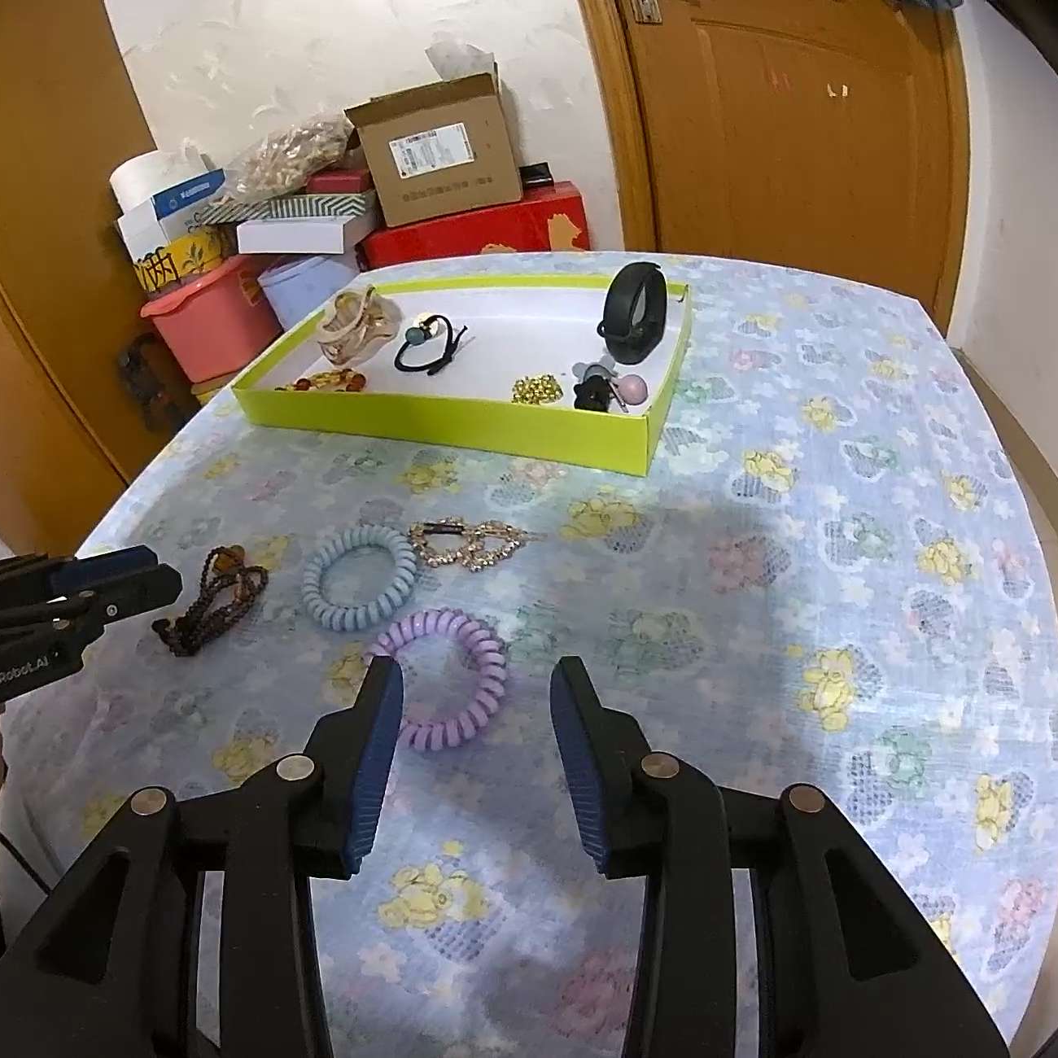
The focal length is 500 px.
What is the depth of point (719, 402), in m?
0.233
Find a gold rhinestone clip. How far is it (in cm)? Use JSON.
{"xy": [477, 546], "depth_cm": 20.7}
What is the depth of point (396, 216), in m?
0.734
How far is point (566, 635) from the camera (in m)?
0.172
